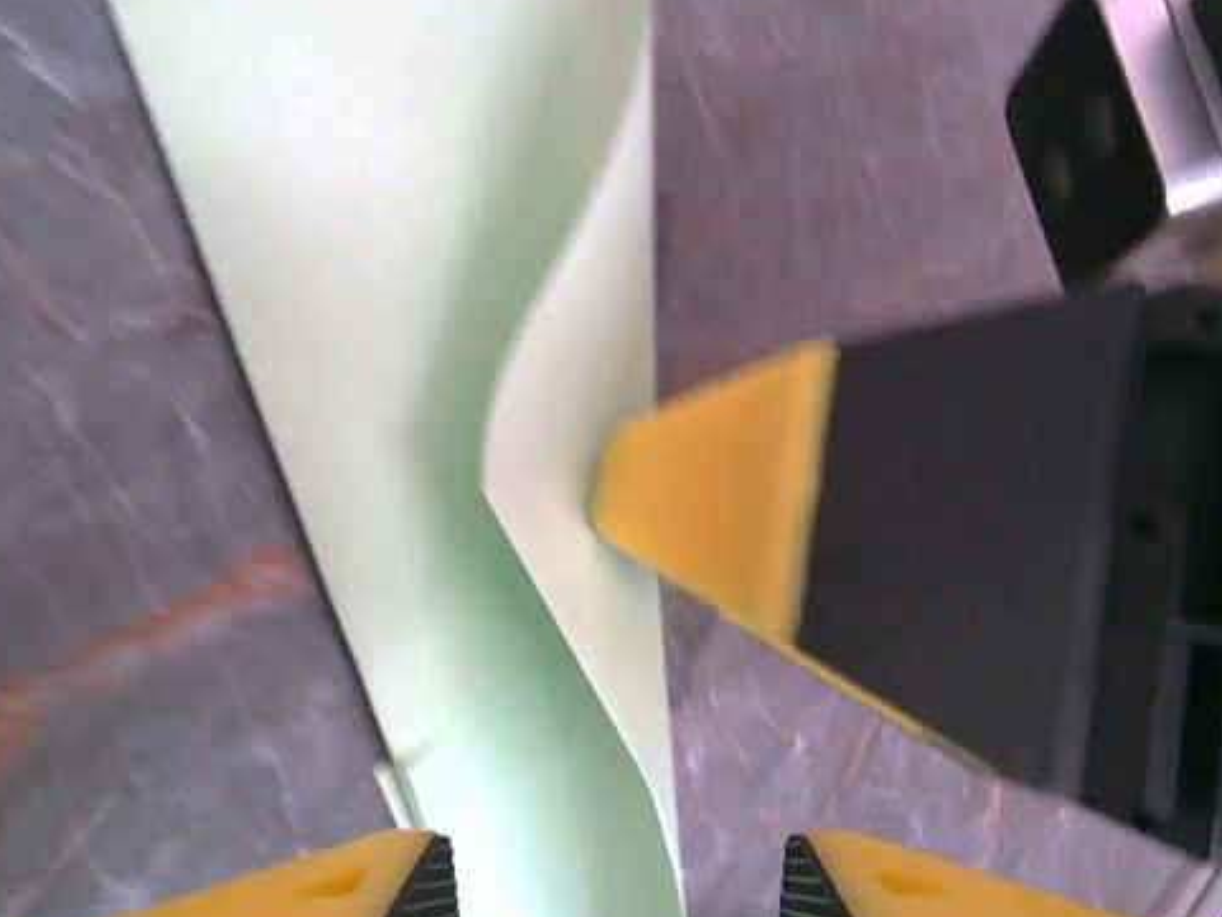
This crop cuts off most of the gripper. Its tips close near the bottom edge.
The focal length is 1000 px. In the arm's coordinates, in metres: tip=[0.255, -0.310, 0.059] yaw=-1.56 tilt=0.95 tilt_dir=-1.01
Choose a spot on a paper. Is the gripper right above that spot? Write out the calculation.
Paper: pixel (410, 153)
Going straight down, the gripper lands at: (320, 783)
Offset right in the picture ≈ 0.014 m
Offset up in the picture ≈ 0.083 m
Picture right, in the arm's axes = (cos(yaw), sin(yaw)) = (cos(-1.56), sin(-1.56)) = (0.011, -1.000)
Picture up, in the arm's axes = (-sin(yaw), cos(yaw)) = (1.000, 0.011)
Move = offset right × picture right + offset up × picture up = 0.014 × (0.011, -1.000) + 0.083 × (1.000, 0.011) = (0.083, -0.013) m
Goal = tip + move = (0.255, -0.310) + (0.083, -0.013) = (0.338, -0.323) m
Distance to move = √(0.083² + (-0.013)²) = 0.084 m
Lined up (within 0.02 m)? 0.084 ≥ 0.02, so no
